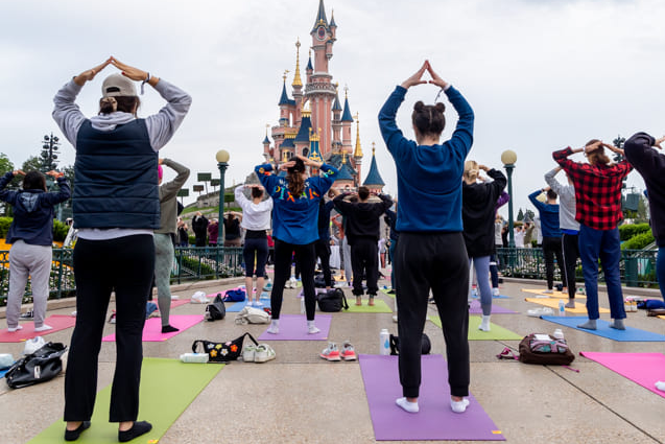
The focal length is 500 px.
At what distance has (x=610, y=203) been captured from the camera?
6503 mm

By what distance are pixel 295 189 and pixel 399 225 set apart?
2.76 meters

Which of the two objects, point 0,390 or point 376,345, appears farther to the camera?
point 376,345

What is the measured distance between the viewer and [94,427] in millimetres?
3127

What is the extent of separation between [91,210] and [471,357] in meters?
4.00

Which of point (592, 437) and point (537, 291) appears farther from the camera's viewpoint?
point (537, 291)

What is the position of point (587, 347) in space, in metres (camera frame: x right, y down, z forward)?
(2.71, 1.33, 5.73)

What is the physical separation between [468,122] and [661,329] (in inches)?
195

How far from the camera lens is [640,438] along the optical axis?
316 centimetres

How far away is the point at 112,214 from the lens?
283 centimetres

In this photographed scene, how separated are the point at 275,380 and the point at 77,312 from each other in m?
1.84

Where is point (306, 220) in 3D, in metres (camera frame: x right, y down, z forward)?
(-0.33, -0.02, 6.02)

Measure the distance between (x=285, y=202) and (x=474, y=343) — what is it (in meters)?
2.71

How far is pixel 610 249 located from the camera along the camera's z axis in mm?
6672

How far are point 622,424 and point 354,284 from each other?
5591mm

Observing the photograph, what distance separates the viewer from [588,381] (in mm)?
4357

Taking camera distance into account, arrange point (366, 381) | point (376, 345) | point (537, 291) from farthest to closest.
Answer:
1. point (537, 291)
2. point (376, 345)
3. point (366, 381)

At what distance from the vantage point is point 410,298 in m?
3.49

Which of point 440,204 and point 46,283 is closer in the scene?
point 440,204

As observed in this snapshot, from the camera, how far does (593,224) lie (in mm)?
6614

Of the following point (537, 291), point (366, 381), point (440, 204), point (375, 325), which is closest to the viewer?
point (440, 204)

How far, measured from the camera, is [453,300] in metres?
3.50

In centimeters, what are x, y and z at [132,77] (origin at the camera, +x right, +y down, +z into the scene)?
(-125, -89, 295)
